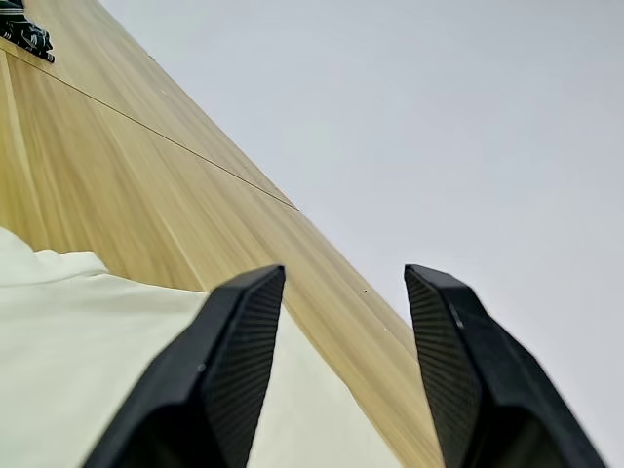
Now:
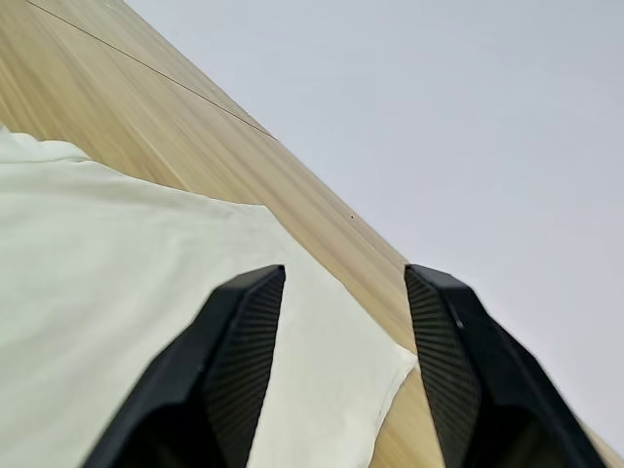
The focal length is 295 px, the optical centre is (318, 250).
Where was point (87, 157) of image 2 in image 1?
[104, 269]
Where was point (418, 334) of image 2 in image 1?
on the gripper
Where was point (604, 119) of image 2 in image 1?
out of view
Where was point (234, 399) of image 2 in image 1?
on the gripper
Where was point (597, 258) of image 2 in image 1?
out of view
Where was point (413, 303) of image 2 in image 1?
on the gripper
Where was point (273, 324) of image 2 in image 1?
on the gripper
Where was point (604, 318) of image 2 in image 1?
out of view
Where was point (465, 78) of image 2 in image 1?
[485, 179]
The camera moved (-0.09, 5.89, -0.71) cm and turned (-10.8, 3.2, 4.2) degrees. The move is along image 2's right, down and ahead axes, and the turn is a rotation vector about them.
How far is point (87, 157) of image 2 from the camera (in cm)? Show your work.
In image 1: (104, 269)
Lens distortion: small
Corrected for the turn = (104, 269) rotated by (10.8, -3.2, -4.2) degrees = (78, 230)
Shift in y = 230 − 157 = 73 px
Pixels from centre = 230 − 250 = -20 px
Depth = (focal length × move down − pixels from centre × move ahead) / shift = (295 × 5.89 − (-20) × (-0.71)) / 73 = (1737.55 − 14.2) / 73 = 1723.35 / 73 = 23.6 cm
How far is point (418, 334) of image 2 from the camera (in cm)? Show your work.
In image 1: it moves with the camera, so can't triangulate
Estimated depth ≈ 8.6 cm
